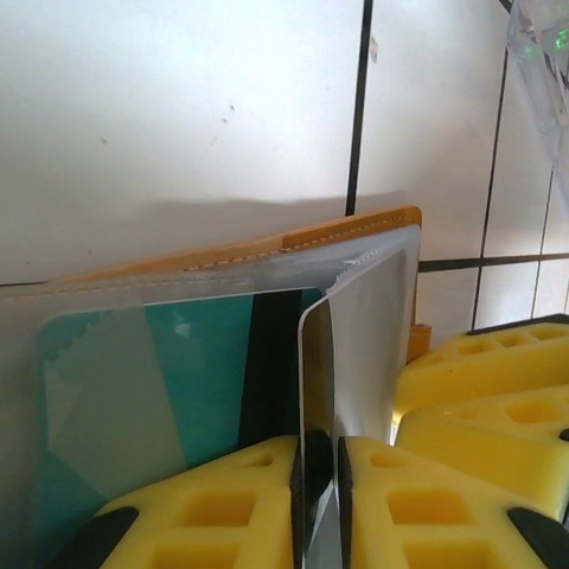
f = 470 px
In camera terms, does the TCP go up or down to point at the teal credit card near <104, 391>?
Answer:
up
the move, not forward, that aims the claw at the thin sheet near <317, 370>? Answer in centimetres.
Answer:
0.1 cm to the left, 2.2 cm up
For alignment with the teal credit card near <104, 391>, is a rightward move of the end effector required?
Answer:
no
